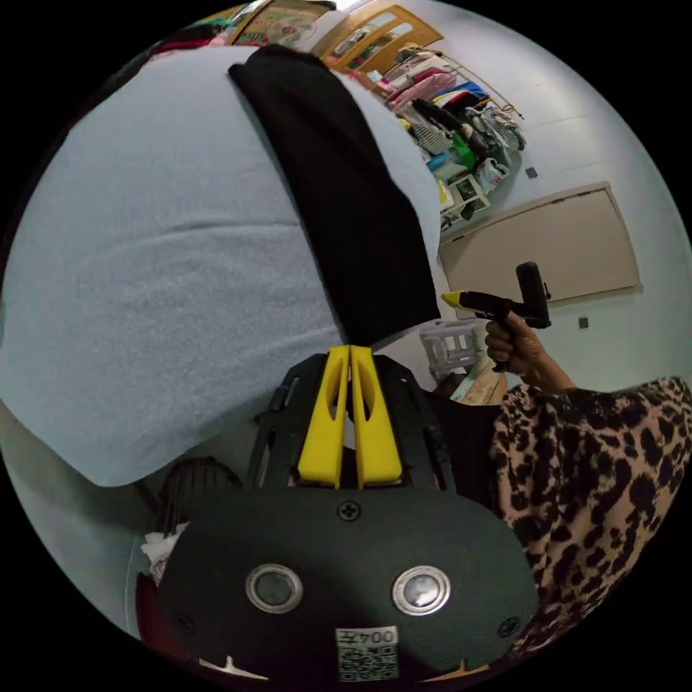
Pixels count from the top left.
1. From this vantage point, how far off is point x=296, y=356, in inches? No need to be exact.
8 inches
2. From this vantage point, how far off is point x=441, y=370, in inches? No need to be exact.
74 inches
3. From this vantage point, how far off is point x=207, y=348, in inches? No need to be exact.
6 inches
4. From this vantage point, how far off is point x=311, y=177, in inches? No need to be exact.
8 inches
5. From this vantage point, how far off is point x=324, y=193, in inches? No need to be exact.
9 inches
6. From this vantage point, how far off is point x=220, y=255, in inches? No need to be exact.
6 inches
